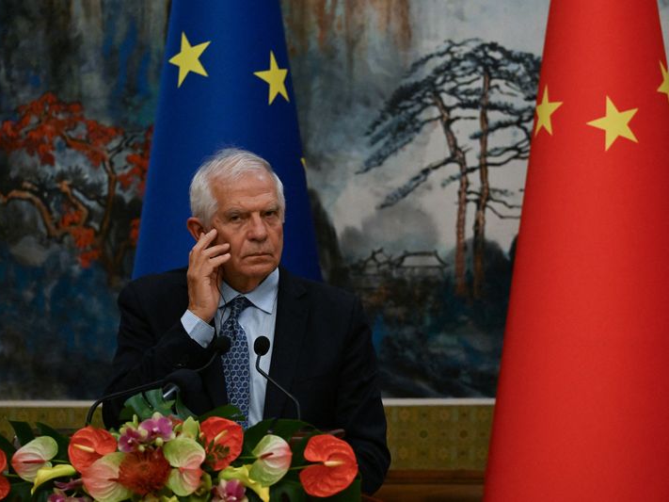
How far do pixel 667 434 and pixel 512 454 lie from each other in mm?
584

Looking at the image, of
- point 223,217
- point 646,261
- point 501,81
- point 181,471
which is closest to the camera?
point 181,471

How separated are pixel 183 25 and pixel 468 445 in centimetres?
263

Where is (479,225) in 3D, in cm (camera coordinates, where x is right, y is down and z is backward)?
(66, -12, -903)

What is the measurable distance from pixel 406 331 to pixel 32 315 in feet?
5.68

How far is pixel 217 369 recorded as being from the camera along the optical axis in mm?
5067

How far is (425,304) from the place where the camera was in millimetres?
9085

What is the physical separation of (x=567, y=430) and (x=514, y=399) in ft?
1.10

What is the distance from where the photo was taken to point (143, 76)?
9134mm

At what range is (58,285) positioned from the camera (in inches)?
360

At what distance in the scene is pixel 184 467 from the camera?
3233 mm

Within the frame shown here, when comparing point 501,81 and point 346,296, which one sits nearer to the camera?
point 346,296

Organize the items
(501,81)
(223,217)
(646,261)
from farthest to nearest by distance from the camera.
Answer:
(501,81), (646,261), (223,217)

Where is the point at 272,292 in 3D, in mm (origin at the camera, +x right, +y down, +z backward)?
(-173, 115, -5496)

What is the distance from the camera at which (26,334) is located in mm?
9159

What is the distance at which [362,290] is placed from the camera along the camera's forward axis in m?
9.10

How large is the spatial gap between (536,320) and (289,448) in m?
3.35

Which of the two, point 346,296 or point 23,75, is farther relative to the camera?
point 23,75

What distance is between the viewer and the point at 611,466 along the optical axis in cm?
637

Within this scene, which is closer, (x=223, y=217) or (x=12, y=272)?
(x=223, y=217)

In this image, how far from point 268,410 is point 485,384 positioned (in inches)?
164

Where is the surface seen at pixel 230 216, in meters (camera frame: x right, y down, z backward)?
(-0.27, -0.09, -5.14)

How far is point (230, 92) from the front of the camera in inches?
299
